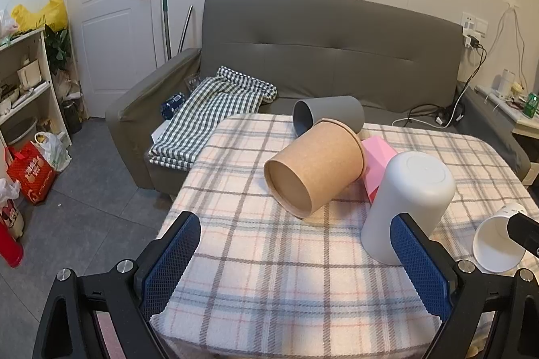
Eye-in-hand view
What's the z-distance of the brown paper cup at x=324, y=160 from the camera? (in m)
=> 0.244 m
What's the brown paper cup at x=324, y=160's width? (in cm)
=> 7.3 cm
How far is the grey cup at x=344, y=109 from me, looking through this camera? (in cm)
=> 37.4 cm
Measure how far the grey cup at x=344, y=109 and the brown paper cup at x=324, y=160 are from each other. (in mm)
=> 155 mm
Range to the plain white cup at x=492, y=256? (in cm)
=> 21.0 cm
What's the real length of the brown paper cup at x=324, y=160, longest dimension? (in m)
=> 0.118 m
